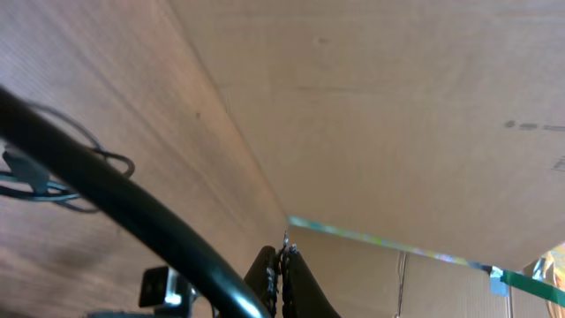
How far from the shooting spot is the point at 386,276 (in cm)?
97.5

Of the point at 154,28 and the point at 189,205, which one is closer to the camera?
the point at 154,28

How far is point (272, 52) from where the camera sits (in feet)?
1.532

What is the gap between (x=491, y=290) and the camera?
2.889 feet

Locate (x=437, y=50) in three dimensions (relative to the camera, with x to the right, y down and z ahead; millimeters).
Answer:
(208, -147, 383)

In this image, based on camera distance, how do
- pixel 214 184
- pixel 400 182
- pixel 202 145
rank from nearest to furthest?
pixel 202 145 < pixel 214 184 < pixel 400 182

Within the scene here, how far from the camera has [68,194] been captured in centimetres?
33.2

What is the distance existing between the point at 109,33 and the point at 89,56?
0.043m

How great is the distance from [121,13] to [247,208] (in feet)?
1.773

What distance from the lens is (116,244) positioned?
40.7 centimetres

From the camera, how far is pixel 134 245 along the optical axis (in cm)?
43.6

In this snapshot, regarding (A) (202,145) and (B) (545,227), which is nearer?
(A) (202,145)

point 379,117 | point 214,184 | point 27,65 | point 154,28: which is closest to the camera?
point 27,65

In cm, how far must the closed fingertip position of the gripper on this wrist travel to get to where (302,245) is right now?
105.7

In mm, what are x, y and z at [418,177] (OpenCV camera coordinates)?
(299, 39, 634)

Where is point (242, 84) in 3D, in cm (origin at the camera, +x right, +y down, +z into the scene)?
(-7.9, -14.5, 55.3)

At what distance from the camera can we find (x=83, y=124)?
33.9 cm

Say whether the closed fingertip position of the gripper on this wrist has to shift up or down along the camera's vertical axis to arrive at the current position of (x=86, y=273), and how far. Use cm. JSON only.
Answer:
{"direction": "down", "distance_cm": 11.4}

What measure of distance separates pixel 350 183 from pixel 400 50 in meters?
0.414

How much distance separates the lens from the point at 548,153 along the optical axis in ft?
1.523

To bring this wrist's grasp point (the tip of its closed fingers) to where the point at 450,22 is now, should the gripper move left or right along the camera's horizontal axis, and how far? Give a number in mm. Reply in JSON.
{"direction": "right", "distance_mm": 207}

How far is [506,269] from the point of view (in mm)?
867

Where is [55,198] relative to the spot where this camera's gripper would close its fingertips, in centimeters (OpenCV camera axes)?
(-25.4, 1.0, 22.2)

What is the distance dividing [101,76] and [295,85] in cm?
29.8

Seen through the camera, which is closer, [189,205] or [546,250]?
[189,205]

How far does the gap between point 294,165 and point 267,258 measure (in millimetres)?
684

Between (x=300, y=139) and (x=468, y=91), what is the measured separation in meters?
0.337
